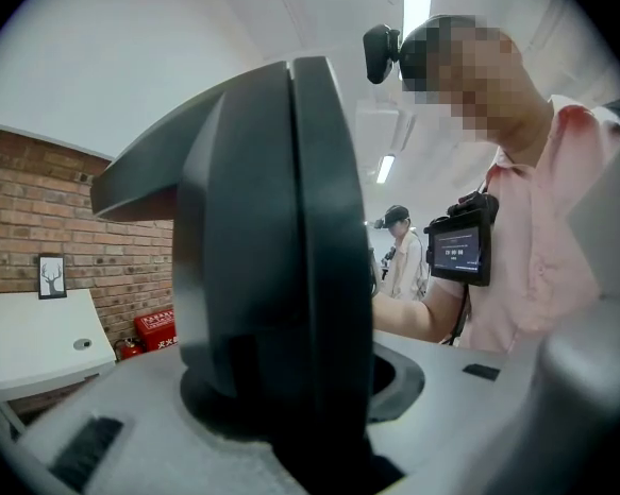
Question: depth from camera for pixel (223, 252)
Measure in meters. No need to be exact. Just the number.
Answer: 0.06

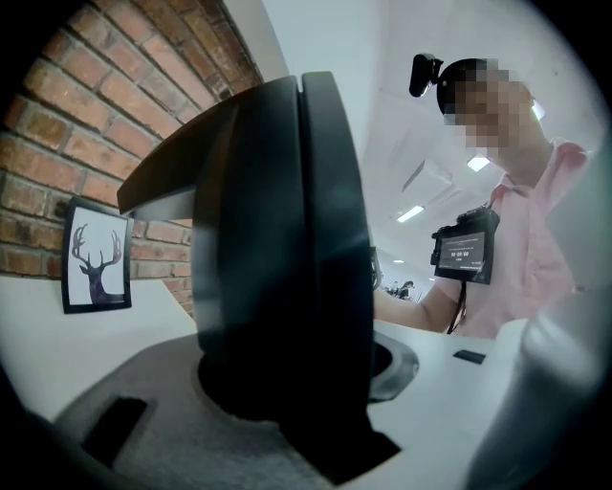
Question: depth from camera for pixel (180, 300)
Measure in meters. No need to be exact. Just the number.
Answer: 0.41

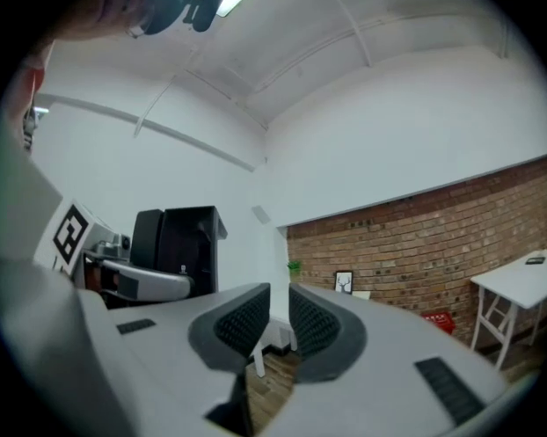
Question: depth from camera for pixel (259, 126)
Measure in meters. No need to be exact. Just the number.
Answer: 1.81

